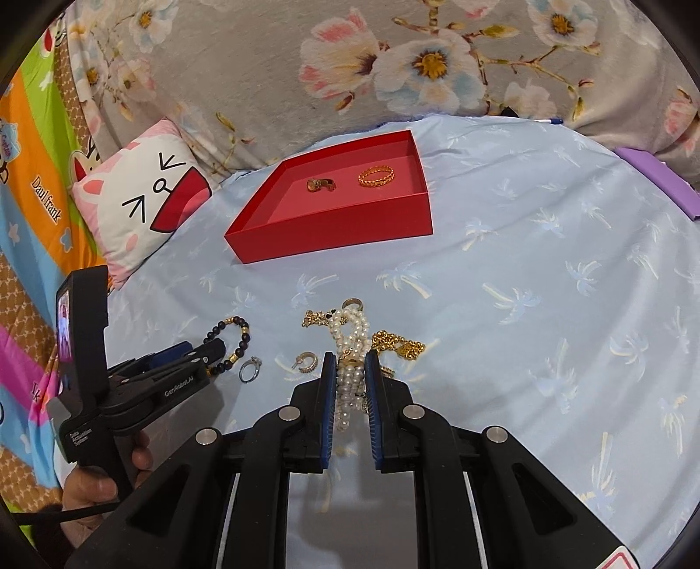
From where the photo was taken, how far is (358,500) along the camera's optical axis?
124 mm

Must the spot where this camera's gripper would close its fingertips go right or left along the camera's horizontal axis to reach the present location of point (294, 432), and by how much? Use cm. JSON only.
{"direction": "left", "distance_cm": 1.8}

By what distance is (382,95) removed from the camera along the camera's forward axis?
0.444m

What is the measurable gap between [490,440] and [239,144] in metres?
0.728

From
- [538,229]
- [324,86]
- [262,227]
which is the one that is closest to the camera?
[538,229]

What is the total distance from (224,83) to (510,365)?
0.695 metres

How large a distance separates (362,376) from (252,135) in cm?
64.0

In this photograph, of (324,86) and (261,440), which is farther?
(324,86)

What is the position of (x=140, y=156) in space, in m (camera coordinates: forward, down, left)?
(0.450, -0.339, 0.520)

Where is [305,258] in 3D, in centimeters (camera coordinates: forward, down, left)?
(29.9, -4.0, 5.2)

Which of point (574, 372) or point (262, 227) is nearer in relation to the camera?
point (574, 372)

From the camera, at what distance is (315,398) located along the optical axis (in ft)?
0.287

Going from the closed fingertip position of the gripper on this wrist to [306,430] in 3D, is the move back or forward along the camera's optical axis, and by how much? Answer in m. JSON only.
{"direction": "back", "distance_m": 0.057}

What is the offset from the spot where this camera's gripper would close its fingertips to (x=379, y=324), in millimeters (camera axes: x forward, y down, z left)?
(81, -14, -21)

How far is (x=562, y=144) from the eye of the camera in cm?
30.6

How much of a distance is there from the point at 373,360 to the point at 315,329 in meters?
0.121

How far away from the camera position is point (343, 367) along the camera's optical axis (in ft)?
0.402

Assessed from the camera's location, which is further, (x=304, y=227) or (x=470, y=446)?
(x=304, y=227)

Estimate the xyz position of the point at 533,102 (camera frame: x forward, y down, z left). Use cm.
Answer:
(35.7, -39.9, -37.6)

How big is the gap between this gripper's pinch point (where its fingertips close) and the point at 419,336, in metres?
0.079

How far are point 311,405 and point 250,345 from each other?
170 millimetres

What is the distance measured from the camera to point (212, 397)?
0.202 meters

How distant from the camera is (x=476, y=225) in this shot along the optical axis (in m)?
0.257

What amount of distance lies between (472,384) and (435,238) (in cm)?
15.7

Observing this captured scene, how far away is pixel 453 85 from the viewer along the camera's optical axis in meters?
0.391

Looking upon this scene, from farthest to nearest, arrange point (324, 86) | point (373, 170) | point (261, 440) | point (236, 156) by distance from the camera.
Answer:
point (236, 156) > point (324, 86) > point (373, 170) > point (261, 440)

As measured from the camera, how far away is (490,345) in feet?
0.551
